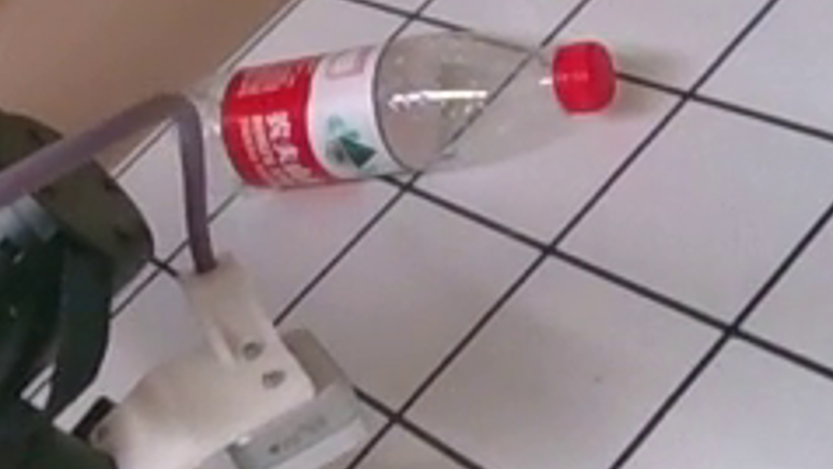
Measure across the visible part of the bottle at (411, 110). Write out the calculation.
Physical size ≈ 6.1 cm
Endpoints: (400, 40), (420, 168)
Apparent size = √((420 - 400)² + (168 - 40)²) = 130 px
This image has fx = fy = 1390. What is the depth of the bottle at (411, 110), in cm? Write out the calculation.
Depth = focal length · physical size / apparent size = 1390 · 6.1 / 130 = 65.2 cm
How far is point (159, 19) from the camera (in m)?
0.893
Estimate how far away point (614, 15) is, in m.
0.694
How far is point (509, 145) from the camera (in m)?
0.655
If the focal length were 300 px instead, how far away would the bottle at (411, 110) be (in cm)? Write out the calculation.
Depth = focal length · physical size / apparent size = 300 · 6.1 / 130 = 14.1 cm
